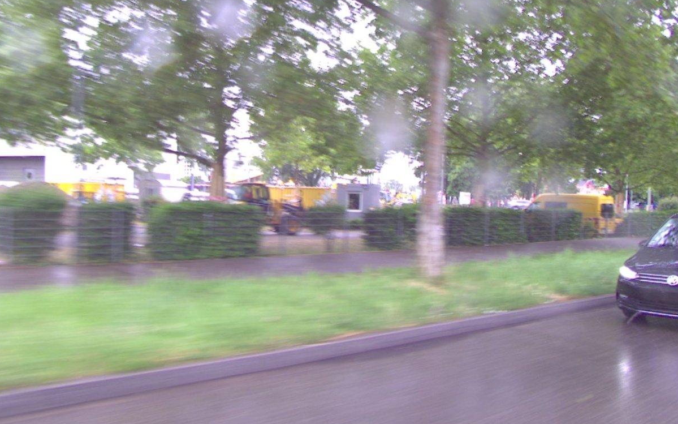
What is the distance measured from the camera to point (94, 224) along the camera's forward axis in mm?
13423

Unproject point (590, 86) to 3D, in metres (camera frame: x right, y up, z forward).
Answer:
(9.93, 4.80, 23.12)

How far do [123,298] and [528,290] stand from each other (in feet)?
20.7

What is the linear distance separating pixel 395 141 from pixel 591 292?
14624mm

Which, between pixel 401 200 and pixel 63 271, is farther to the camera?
pixel 401 200

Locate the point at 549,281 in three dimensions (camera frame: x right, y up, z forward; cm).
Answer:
(394, -125, 1093)

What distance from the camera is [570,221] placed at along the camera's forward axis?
89.4 feet

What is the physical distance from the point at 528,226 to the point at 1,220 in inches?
938

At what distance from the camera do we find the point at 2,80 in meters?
14.7

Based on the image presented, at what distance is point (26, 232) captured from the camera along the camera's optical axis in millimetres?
12494

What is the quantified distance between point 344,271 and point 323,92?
6.09 m

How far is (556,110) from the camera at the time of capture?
23906 millimetres

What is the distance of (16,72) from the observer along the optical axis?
16.1 meters

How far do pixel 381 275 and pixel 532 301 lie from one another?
334 cm

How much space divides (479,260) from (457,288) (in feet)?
22.3

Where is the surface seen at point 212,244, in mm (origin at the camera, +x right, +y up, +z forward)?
(-3519, -873, 15412)

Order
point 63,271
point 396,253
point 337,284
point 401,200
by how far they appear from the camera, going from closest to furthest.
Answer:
point 337,284, point 63,271, point 396,253, point 401,200

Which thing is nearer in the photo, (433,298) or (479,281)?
(433,298)

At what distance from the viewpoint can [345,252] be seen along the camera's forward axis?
18101mm

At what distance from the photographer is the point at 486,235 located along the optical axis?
950 inches

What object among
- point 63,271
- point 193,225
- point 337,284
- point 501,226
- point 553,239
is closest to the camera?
point 337,284

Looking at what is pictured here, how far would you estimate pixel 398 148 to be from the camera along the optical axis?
79.8 ft

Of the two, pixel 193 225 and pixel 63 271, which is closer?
pixel 63 271
